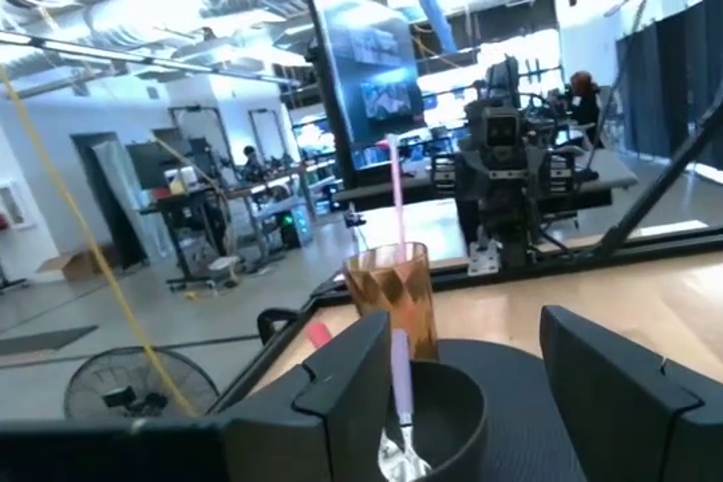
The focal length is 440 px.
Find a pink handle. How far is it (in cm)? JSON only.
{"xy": [402, 383], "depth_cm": 36.2}
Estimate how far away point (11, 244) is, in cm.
484.7
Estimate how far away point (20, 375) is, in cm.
301.3
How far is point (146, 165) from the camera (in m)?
4.00
